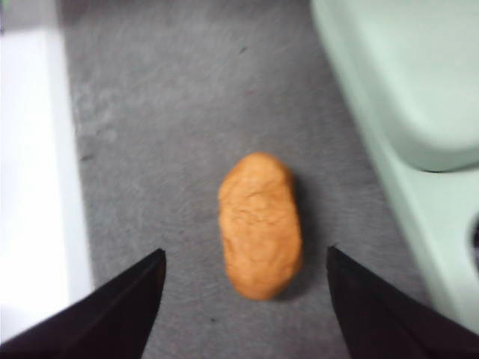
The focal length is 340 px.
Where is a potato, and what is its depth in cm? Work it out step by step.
Location: (260, 225)
Edge pixels: (250, 154), (270, 298)
Apparent size = sqrt((270 - 250)^2 + (298 - 154)^2) = 145 px
Actual size ≈ 9.2 cm
Distance = focal length * actual size / apparent size = 340 * 9.2 / 145 = 21.6 cm
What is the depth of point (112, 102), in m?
0.283
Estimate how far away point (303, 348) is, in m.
0.215
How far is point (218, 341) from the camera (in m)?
0.220
